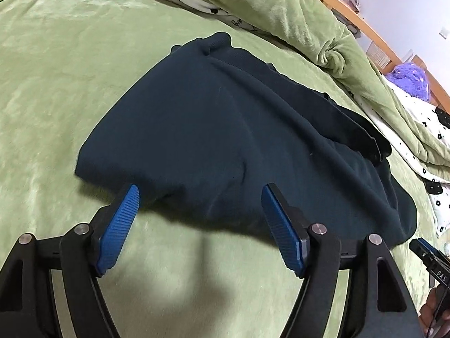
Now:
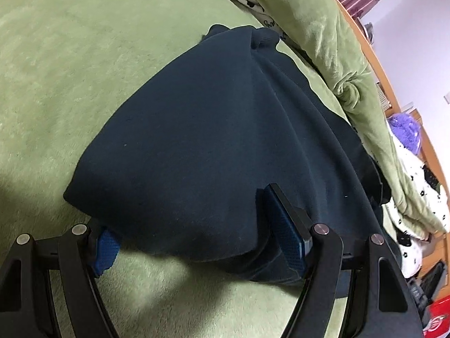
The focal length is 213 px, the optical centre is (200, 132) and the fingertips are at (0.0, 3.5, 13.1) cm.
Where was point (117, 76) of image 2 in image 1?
[104, 108]
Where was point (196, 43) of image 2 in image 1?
[153, 66]
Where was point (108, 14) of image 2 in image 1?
[90, 66]
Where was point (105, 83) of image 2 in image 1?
[98, 114]
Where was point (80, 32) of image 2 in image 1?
[75, 85]
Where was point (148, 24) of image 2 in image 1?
[120, 64]
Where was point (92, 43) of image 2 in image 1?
[84, 90]
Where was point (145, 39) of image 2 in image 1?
[119, 77]
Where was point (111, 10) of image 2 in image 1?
[91, 62]
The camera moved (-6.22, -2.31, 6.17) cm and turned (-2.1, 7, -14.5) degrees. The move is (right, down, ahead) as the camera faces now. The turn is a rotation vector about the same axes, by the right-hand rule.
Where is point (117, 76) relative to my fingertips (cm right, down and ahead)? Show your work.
Match in image 1: (104, 108)
Lens distortion: too large to triangulate
Estimated depth ≈ 14.8 cm
Right of the camera ≈ -6.3 cm
Down from the camera ≈ -4.2 cm
From the fingertips = (right, down, depth) − fingertips = (-6.3, -4.2, 14.8) − (0.0, 3.5, 13.1) = (-6.3, -7.7, 1.7) cm
Would the fingertips close on that exact spot? no
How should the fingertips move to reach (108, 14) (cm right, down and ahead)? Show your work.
Match in image 1: (90, 66)
Lens distortion: too large to triangulate
Estimated depth ≈ 17.5 cm
Right of the camera ≈ -9.2 cm
Down from the camera ≈ -11.7 cm
From the fingertips = (right, down, depth) − fingertips = (-9.2, -11.7, 17.5) − (0.0, 3.5, 13.1) = (-9.2, -15.2, 4.4) cm
Would the fingertips close on that exact spot? no
